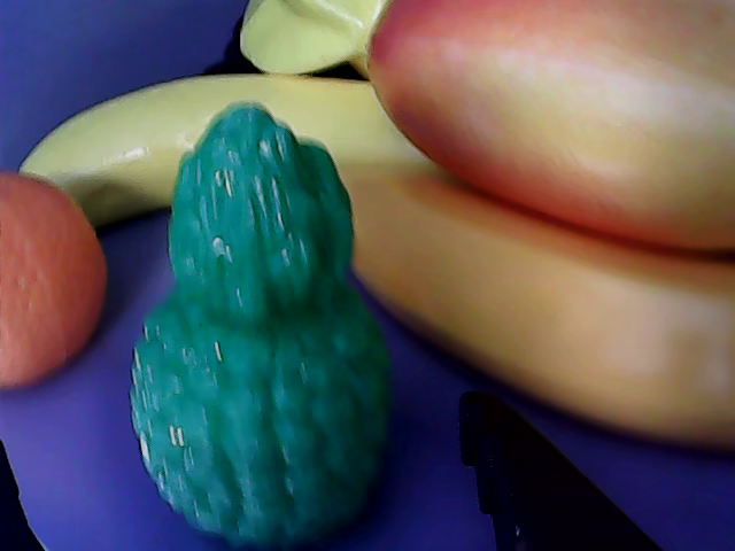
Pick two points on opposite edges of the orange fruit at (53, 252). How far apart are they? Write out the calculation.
Actual size ≈ 4.3 cm
Endpoints: (53, 187), (53, 371)
Apparent size = 371 − 187 = 184 px
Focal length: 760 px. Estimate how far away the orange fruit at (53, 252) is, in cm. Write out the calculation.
Depth = focal length × actual size / apparent size = 760 × 4.3 / 184 = 17.8 cm
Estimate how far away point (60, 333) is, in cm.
16.8
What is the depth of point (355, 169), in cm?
18.0
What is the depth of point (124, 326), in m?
0.191
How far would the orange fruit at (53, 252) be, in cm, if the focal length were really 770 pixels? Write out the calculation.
Depth = focal length × actual size / apparent size = 770 × 4.3 / 184 = 18.0 cm
